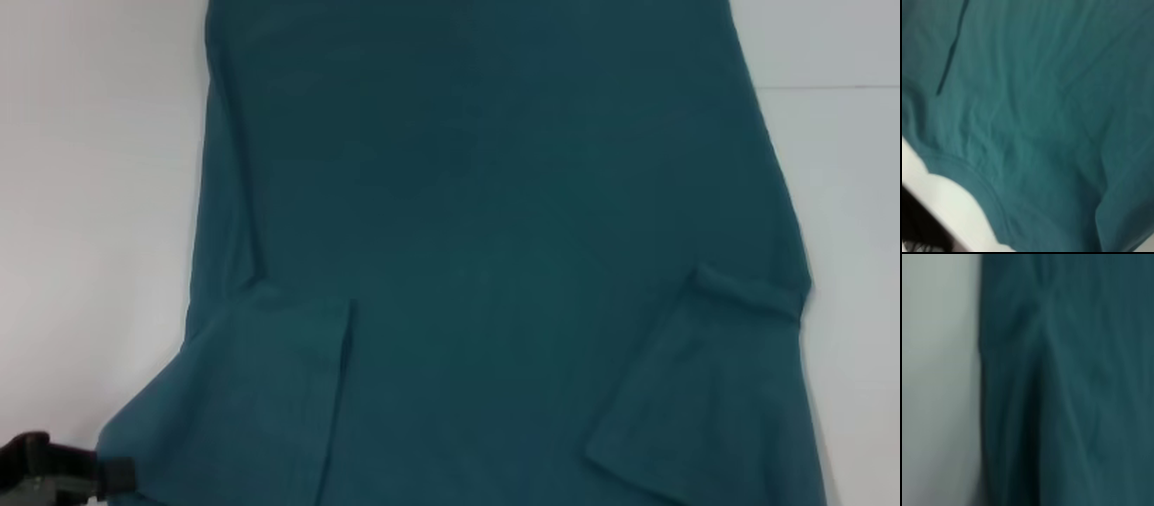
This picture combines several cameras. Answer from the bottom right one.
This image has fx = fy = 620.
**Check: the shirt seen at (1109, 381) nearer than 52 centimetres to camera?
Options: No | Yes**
Yes

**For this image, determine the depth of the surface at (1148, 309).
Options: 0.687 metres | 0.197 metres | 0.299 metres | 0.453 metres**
0.453 metres

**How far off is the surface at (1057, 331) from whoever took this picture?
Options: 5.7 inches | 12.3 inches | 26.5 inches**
12.3 inches

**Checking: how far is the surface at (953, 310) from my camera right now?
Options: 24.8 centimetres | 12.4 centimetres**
24.8 centimetres

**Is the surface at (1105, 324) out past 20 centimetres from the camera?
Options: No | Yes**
Yes

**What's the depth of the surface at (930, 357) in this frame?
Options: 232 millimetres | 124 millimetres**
232 millimetres

